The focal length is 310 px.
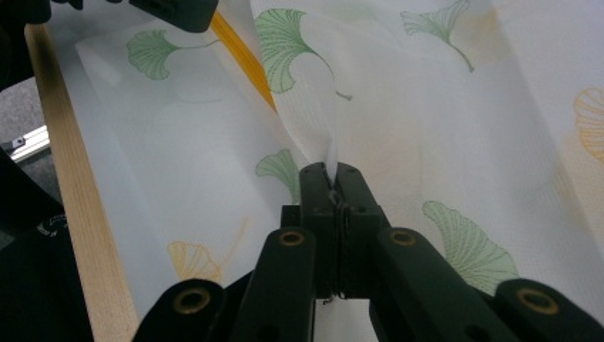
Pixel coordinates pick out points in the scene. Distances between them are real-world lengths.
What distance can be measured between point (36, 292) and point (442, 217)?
0.958ft

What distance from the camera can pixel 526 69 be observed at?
186mm

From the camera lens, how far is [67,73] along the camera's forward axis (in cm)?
21.5

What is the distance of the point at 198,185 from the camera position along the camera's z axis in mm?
169

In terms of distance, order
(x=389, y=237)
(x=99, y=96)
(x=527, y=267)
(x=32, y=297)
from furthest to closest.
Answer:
(x=32, y=297) > (x=99, y=96) > (x=527, y=267) > (x=389, y=237)

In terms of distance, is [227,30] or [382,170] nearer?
[382,170]

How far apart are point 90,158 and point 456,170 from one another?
0.681 feet

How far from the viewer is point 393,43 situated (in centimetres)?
20.2

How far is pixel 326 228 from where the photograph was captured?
0.267 feet

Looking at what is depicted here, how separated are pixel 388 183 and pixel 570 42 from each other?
154 mm

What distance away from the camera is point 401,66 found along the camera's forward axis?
194mm

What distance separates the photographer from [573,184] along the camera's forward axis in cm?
15.2

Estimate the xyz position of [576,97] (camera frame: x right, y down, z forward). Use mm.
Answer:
(155, -41, 174)

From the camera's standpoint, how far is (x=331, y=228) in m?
0.081

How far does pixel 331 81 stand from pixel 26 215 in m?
0.333

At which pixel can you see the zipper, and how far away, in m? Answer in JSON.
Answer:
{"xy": [242, 54], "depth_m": 0.208}

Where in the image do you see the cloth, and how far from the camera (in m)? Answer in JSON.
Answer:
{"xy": [428, 121], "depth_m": 0.174}

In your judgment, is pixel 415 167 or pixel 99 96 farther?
pixel 99 96

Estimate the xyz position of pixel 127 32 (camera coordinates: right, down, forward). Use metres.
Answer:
(-0.125, -0.100, 0.222)
